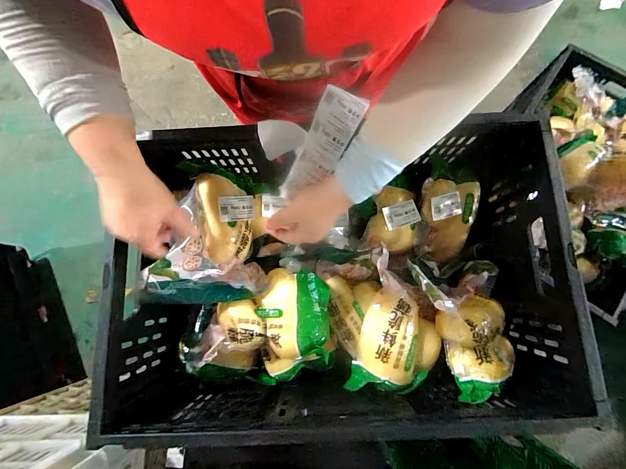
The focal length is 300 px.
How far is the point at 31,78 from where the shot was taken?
11.30 inches

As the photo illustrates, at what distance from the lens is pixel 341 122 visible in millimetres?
398

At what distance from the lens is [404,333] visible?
1.414 feet

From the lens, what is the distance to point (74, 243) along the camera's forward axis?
1.33 meters

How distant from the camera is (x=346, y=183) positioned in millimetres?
349

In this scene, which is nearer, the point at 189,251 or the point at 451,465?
the point at 189,251

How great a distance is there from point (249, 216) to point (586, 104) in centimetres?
92.1

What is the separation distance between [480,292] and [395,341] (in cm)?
16.7

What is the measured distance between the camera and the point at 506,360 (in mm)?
421

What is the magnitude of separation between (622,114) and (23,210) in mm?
2099

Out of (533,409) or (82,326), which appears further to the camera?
(82,326)

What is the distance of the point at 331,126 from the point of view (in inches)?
15.59

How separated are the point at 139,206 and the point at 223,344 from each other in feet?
0.81

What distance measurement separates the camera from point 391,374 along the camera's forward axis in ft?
1.38

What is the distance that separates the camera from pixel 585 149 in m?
0.64

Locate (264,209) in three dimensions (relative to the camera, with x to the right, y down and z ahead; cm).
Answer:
(-8.7, -4.5, 53.3)

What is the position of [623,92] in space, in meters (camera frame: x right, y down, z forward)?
(0.804, -0.367, 0.759)

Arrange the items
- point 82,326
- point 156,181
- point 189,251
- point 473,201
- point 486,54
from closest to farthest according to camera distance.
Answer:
point 486,54 < point 156,181 < point 189,251 < point 473,201 < point 82,326

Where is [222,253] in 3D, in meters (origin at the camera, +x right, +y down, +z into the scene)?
(-0.145, 0.030, 0.478)

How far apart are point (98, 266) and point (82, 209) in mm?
281

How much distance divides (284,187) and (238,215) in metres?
0.14

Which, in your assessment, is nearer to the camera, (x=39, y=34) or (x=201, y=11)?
(x=201, y=11)

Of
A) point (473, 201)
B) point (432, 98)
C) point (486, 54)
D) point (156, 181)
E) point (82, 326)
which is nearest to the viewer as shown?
point (486, 54)
